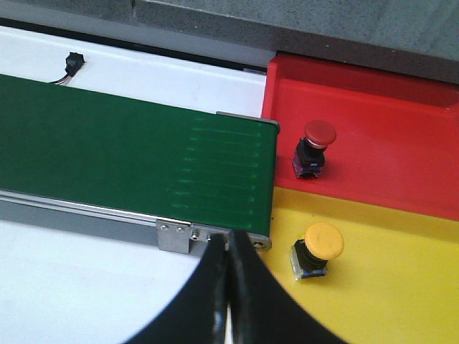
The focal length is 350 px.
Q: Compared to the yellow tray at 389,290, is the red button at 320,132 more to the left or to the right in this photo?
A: left
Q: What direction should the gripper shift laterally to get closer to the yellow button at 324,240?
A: right
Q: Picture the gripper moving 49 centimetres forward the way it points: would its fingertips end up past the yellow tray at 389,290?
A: yes
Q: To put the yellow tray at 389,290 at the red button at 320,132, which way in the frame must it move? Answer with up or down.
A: up
